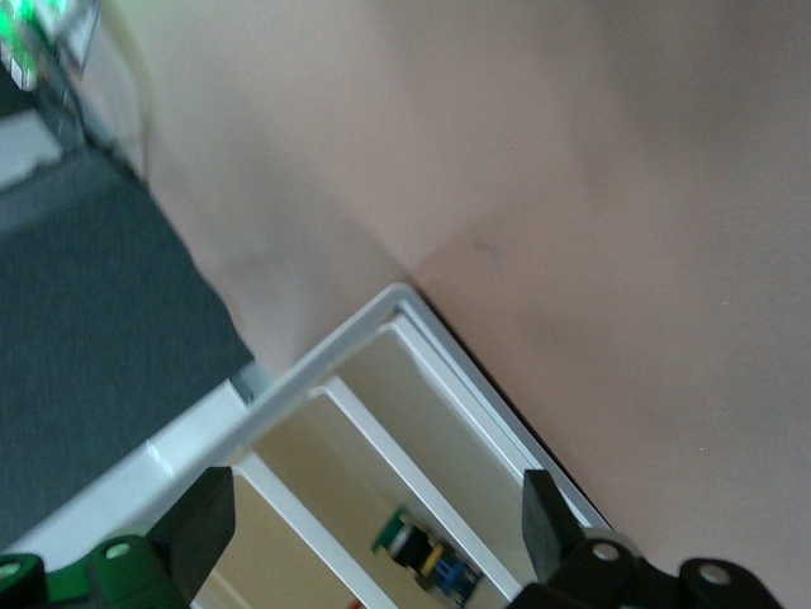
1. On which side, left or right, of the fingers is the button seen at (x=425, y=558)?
Right
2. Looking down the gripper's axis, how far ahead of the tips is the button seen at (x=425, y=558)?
Around 17.5 centimetres
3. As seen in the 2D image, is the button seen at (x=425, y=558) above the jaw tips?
No
